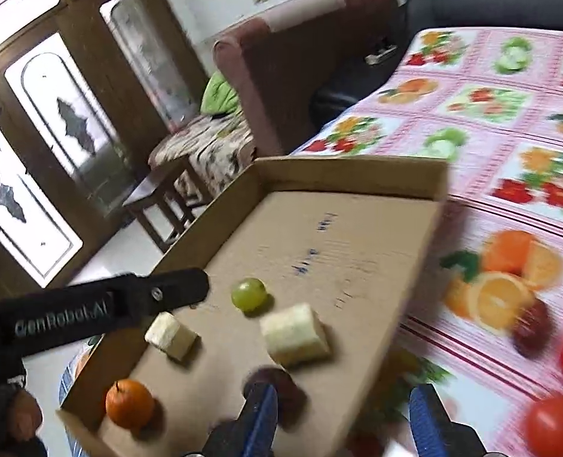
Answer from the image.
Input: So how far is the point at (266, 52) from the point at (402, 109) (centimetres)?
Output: ~100.1 cm
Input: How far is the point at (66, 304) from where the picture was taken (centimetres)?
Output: ~9.5 cm
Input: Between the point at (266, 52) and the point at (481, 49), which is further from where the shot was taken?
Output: The point at (266, 52)
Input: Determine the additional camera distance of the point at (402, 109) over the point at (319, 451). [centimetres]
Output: ~26.7 cm
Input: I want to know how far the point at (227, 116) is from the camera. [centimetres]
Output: ~236.9 cm
